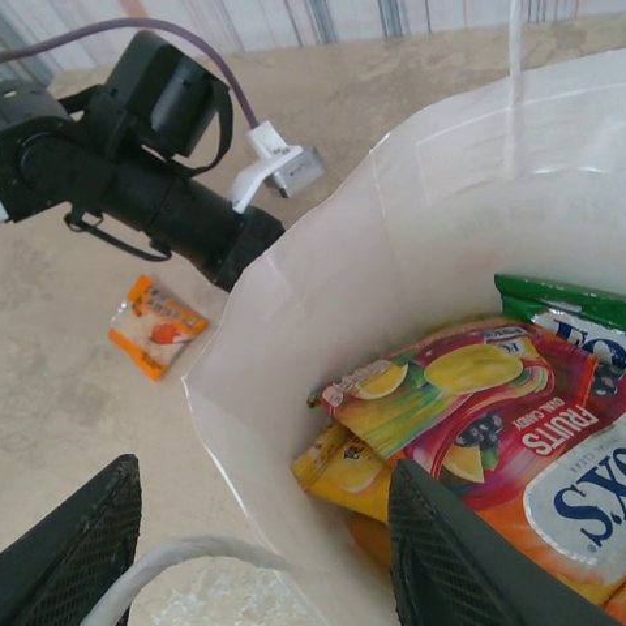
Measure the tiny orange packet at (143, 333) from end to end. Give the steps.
True size ≈ 7.4 cm
Edges: (126, 353), (176, 298)
Size in pixels = √((176 − 126)² + (353 − 298)²) = 74 px
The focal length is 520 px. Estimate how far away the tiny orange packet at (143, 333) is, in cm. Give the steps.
Distance from the camera = focal length × true size / size in pixels = 520 × 7.4 / 74 = 52.0 cm
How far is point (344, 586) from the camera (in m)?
0.175
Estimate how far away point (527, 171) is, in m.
0.220
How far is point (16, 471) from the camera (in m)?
0.519
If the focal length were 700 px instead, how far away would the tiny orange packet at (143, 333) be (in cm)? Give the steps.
Distance from the camera = focal length × true size / size in pixels = 700 × 7.4 / 74 = 70.0 cm
